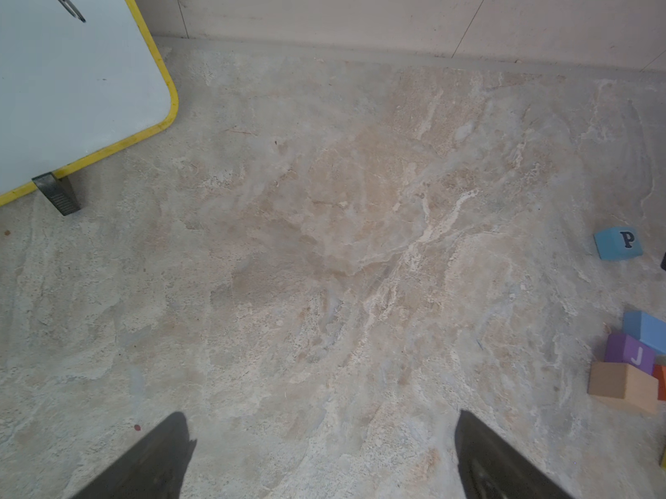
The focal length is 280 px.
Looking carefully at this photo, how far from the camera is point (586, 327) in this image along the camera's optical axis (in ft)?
0.889

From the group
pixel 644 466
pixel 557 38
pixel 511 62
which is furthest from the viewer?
pixel 557 38

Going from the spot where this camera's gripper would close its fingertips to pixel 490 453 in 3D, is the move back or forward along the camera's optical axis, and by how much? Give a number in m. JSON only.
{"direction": "back", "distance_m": 0.020}

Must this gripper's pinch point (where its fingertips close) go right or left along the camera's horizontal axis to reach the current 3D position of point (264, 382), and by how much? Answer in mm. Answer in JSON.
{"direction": "left", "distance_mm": 50}

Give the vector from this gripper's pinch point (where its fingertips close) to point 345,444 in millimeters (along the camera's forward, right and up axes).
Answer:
(113, 12, -84)

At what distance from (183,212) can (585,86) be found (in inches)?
19.29

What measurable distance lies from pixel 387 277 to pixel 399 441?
122 millimetres

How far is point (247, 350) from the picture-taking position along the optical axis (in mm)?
214

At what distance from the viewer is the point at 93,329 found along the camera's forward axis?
200 millimetres

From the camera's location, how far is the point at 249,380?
20.8cm

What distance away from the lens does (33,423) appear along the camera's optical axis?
177 mm

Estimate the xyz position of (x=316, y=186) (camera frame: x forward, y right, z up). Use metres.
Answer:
(0.264, -0.016, 0.054)

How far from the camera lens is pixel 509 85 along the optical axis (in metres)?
0.348

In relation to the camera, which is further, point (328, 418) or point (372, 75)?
point (372, 75)

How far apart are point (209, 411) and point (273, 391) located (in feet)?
0.153

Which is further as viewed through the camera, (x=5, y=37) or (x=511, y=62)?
(x=511, y=62)

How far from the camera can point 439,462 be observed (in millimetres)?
214

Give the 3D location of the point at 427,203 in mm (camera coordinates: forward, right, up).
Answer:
(279, 92, 41)

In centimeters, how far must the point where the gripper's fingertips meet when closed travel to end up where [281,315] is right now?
13.8

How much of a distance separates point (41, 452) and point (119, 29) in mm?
273

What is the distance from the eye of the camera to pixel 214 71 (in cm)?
28.1

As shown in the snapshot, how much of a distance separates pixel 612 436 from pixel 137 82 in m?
0.478

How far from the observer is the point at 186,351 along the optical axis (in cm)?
20.6

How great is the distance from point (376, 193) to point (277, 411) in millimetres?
196

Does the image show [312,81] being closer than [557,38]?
Yes

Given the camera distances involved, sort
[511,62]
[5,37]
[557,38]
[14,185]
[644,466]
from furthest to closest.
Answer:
1. [557,38]
2. [511,62]
3. [644,466]
4. [14,185]
5. [5,37]

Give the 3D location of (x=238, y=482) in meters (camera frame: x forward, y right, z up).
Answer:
(0.188, -0.067, -0.154)
